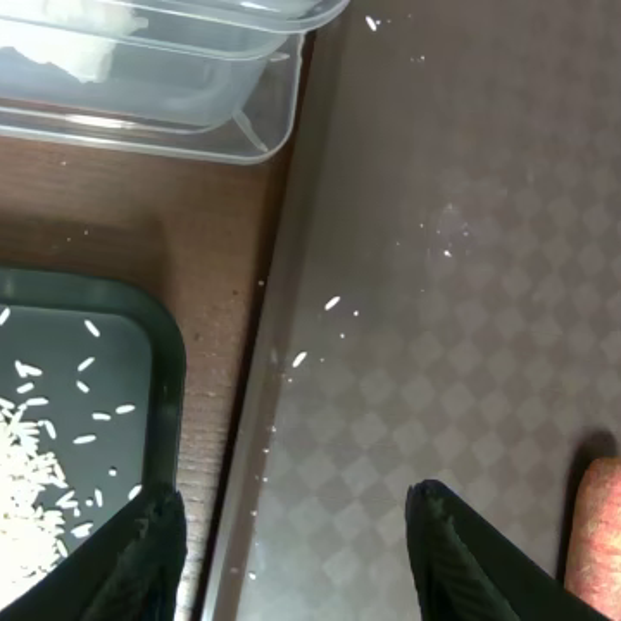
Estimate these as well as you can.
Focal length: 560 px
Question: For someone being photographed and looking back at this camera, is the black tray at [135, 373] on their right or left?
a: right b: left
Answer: a

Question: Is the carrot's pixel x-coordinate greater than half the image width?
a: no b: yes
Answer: b

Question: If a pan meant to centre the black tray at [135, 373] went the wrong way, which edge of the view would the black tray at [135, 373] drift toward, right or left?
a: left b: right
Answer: a

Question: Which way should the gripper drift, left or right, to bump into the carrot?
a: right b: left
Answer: a

